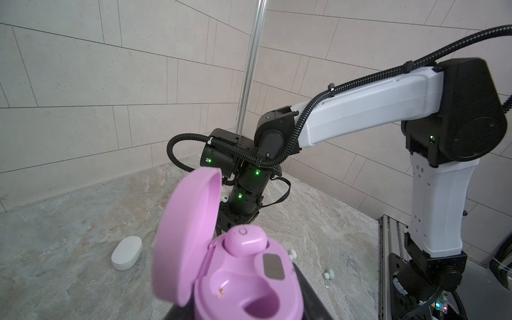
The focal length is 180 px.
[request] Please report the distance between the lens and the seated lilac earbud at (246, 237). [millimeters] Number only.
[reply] 85
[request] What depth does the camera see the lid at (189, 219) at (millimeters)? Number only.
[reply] 66
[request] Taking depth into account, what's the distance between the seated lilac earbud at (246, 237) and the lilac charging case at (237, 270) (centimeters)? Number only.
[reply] 1.5
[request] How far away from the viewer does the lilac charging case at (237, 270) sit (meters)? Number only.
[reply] 0.073
